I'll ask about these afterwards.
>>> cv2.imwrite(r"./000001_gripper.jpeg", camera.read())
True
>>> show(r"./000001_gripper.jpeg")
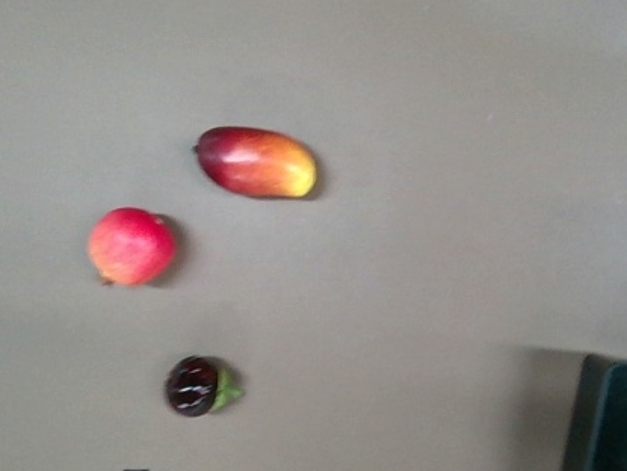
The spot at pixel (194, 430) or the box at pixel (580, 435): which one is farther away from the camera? The spot at pixel (194, 430) is deeper.
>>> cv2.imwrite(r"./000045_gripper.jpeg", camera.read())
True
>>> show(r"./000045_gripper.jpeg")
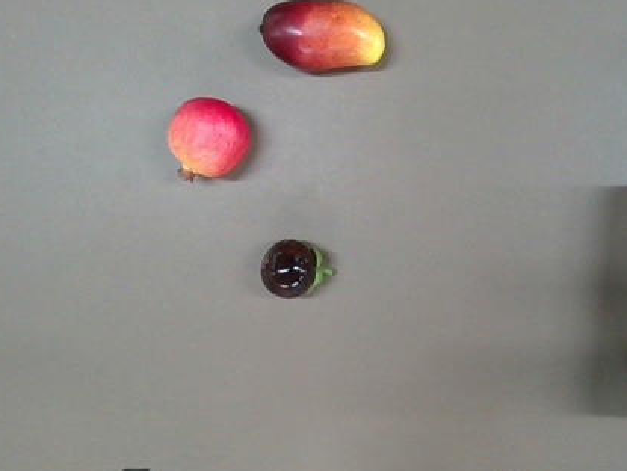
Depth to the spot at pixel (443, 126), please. Its depth is about 616 mm.
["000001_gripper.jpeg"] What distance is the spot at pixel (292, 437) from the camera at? That's 614 mm.
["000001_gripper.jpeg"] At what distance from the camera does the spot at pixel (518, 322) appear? I'd say 573 mm.
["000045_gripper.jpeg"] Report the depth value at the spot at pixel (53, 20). The spot at pixel (53, 20) sits about 667 mm away.
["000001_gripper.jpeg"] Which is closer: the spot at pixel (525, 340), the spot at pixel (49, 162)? The spot at pixel (525, 340), by the look of it.
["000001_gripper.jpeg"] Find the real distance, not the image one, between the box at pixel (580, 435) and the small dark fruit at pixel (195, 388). Roughly 373 mm in a straight line.
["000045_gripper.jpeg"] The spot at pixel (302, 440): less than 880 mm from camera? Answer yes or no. Yes
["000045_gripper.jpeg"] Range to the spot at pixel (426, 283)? Somewhere near 630 mm.
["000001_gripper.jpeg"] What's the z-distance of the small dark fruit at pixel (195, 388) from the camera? Somewhere near 587 mm.
